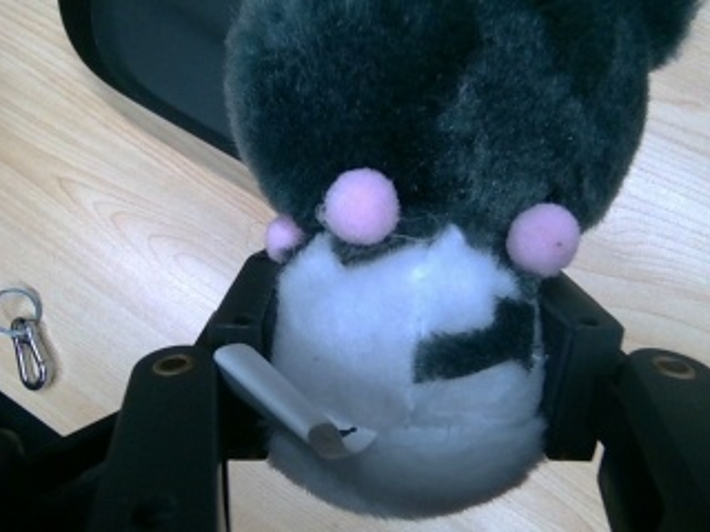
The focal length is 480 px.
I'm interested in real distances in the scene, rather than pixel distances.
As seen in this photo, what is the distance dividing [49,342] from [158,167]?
13.4 centimetres

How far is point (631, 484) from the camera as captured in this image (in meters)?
0.06

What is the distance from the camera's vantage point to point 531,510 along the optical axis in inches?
10.55

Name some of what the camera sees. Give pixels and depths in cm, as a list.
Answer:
- plush toy (429,222): 7.4 cm

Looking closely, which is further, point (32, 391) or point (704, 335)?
point (32, 391)

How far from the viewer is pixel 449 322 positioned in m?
0.07

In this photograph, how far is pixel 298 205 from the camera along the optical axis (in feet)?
0.26

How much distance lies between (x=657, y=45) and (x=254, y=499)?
29.6 centimetres

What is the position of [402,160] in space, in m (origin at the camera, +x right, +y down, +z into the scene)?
(0.007, -0.016, 0.071)

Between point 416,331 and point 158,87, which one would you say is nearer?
point 416,331

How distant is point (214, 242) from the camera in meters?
0.30

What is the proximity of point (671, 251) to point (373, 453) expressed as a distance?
0.26 metres

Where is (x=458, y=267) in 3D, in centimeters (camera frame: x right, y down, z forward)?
(1.6, 0.0, 7.3)

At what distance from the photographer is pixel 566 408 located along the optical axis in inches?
3.08

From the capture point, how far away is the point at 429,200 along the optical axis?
0.239ft

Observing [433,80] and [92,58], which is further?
[92,58]

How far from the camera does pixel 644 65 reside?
0.232 ft
